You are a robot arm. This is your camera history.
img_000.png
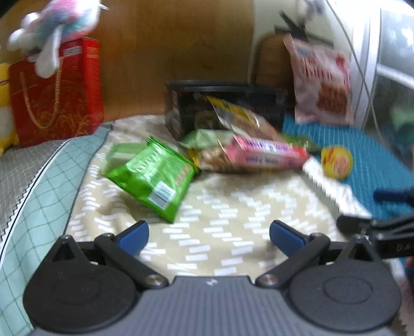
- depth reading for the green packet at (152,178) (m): 0.166
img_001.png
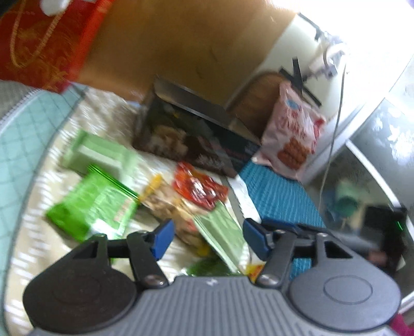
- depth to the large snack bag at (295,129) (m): 0.468
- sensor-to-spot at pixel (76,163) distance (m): 0.163
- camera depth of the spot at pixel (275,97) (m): 0.473
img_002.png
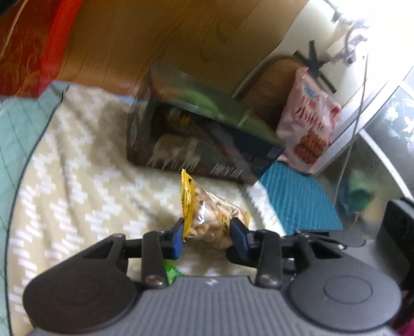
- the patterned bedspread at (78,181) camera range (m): 0.142
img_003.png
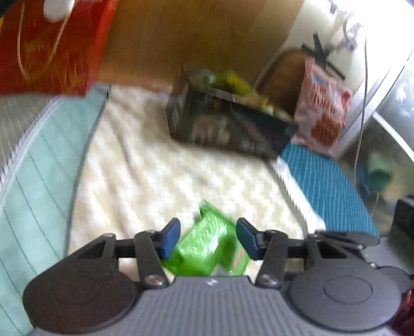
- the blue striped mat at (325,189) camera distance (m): 0.363
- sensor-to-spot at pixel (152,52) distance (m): 0.320
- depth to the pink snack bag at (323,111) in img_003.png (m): 0.418
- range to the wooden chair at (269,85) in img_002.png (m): 0.393
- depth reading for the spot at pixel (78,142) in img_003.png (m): 0.176
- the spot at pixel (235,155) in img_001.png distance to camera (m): 0.325
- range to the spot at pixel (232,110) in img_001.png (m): 0.491
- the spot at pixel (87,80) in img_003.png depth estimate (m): 0.238
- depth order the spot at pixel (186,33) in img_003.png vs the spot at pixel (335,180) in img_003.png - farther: spot at pixel (335,180) in img_003.png
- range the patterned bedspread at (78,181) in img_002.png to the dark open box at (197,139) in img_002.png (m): 0.128
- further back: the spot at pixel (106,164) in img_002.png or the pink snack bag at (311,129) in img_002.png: pink snack bag at (311,129) in img_002.png
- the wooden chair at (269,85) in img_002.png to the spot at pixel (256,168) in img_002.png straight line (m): 0.238
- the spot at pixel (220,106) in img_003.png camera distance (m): 0.234
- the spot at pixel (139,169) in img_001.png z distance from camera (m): 0.231
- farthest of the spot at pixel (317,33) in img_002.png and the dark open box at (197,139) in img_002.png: spot at pixel (317,33) in img_002.png
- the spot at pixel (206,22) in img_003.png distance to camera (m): 0.290
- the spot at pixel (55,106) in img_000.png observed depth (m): 0.263
